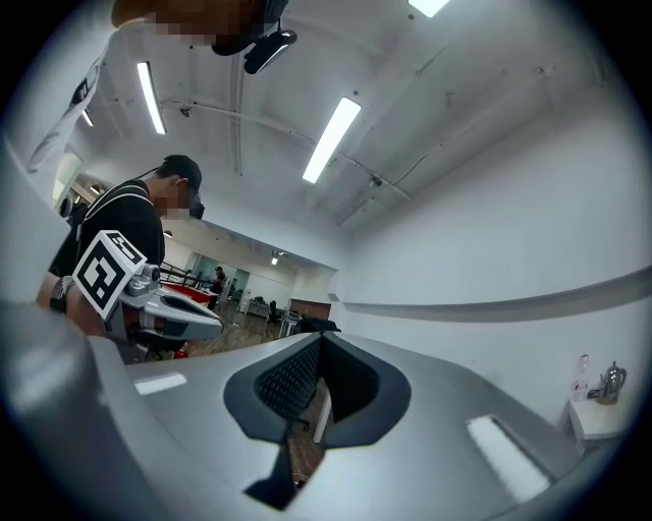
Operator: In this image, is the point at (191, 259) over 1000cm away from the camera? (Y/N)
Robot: N.
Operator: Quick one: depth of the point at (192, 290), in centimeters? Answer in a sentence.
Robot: Relative to the camera, the point at (192, 290) sits at a depth of 274.5cm.
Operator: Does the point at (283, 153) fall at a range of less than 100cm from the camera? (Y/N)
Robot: N.
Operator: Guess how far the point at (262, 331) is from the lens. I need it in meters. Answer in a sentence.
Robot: The range from the camera to the point at (262, 331) is 4.435m.
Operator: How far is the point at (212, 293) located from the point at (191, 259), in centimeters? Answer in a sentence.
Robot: distance from the point at (212, 293) to the point at (191, 259) is roughly 201.1cm
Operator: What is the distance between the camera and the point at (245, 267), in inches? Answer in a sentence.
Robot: The point at (245, 267) sits 203.8in from the camera.
